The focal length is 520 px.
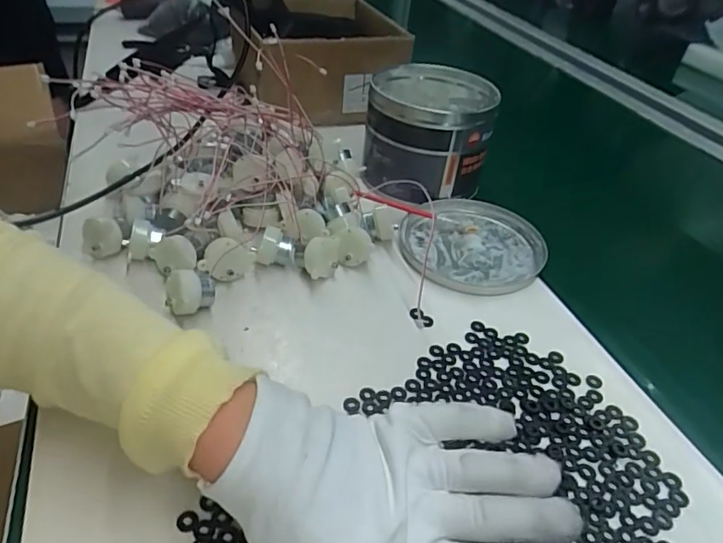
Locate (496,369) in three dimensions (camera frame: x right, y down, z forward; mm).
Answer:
(96, 69, 368)

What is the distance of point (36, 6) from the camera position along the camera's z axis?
3.914ft

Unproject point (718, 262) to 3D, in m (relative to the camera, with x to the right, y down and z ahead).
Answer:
(1.164, -0.029, 1.691)

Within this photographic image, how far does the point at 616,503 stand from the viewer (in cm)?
29.6

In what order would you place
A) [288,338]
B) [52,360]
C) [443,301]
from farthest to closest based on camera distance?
[443,301] → [288,338] → [52,360]

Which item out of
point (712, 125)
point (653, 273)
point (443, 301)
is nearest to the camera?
point (443, 301)

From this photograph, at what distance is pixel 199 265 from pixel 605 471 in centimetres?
30.9

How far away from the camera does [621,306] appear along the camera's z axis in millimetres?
1978

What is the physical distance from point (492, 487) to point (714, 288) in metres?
1.850

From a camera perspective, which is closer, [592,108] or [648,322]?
[592,108]

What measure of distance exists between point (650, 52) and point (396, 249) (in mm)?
988

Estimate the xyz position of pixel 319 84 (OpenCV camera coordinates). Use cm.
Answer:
(-5.5, -24.5, 68.0)

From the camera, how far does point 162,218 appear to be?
436 mm

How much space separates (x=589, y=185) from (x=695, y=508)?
1.600 m

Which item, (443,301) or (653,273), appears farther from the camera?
(653,273)

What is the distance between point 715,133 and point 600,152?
0.866 m

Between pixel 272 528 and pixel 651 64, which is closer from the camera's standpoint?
pixel 272 528

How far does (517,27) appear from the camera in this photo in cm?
114.4

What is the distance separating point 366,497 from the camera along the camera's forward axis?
9.50 inches

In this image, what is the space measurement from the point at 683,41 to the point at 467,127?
0.902 m

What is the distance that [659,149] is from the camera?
151.8cm

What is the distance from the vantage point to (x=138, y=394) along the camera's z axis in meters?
0.232

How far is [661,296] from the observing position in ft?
6.142
